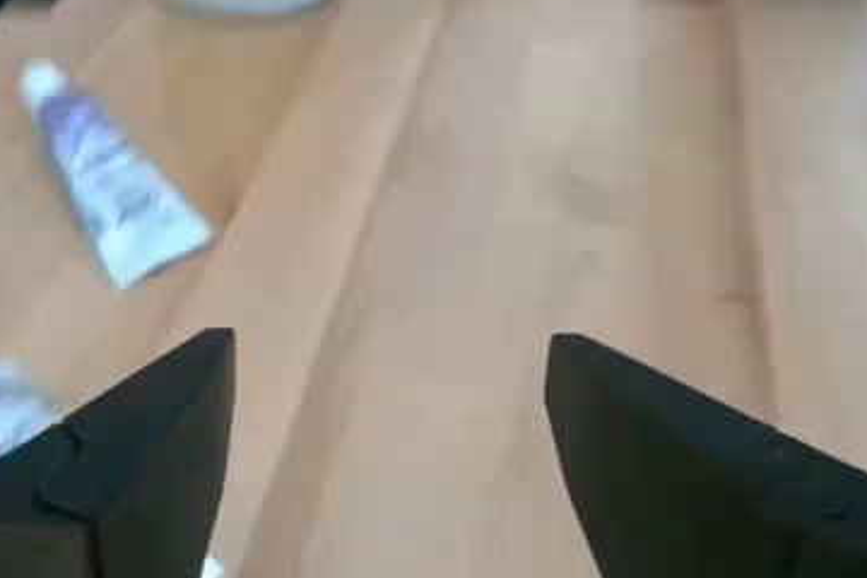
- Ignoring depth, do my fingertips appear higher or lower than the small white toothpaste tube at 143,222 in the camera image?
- lower
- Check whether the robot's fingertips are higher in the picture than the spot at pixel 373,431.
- yes
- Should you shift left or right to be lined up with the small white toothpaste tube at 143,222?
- left
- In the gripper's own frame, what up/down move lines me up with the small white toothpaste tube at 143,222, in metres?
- down 0.039 metres
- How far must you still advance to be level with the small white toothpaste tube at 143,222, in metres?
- 0.158 metres
